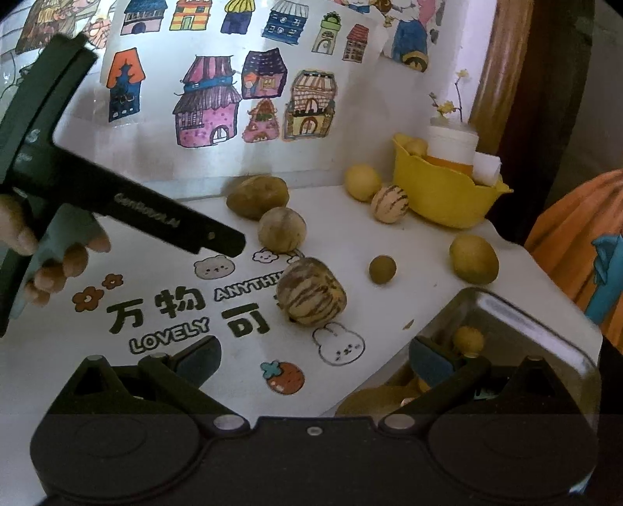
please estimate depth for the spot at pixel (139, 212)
It's about 11.7 cm away.
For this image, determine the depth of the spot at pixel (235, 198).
I'd say 32.6 cm.
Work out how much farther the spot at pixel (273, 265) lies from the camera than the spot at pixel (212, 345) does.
16.6 cm, approximately.
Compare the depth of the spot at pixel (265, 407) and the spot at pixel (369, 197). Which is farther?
The spot at pixel (369, 197), it's more distant.
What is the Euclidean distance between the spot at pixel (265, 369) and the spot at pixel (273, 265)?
They're about 11.7 cm apart.
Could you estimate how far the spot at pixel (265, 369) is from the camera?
Estimated at 19.2 cm.
